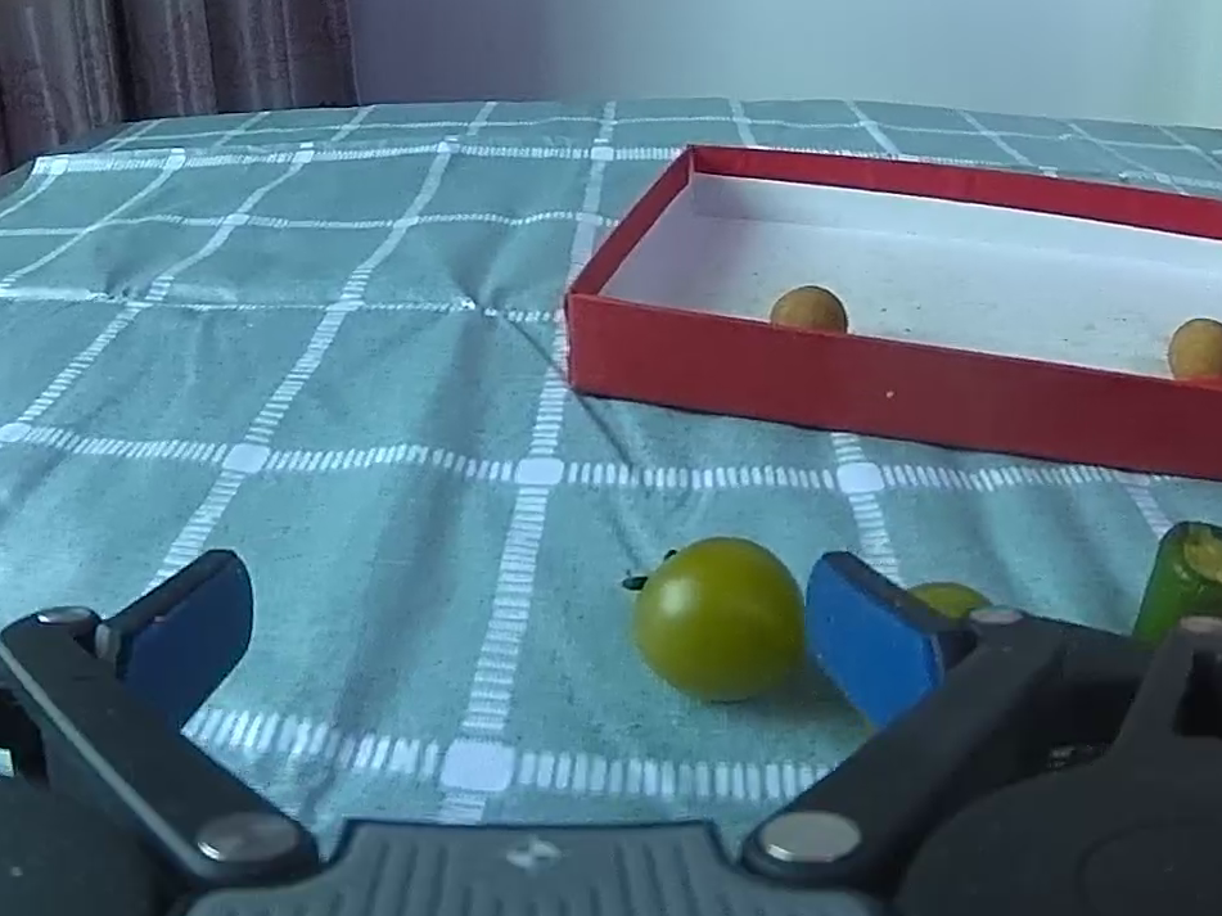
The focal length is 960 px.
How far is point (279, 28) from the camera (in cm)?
126.3
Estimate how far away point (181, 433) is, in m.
0.294
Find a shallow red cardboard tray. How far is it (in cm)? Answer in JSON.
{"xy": [1068, 285], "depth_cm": 36.4}
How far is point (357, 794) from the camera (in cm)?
16.6
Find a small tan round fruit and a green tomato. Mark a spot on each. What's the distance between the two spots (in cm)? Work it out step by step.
Small tan round fruit: pixel (1203, 348), depth ≈ 27.2 cm
Green tomato: pixel (718, 627), depth ≈ 17.8 cm
Offset in the image plane ≈ 20.2 cm
Depth offset = 27.2 − 17.8 = 9.4 cm
Total distance = √(offset in the image plane² + depth offset²) = √(20.2² + 9.4²) = 22.3 cm
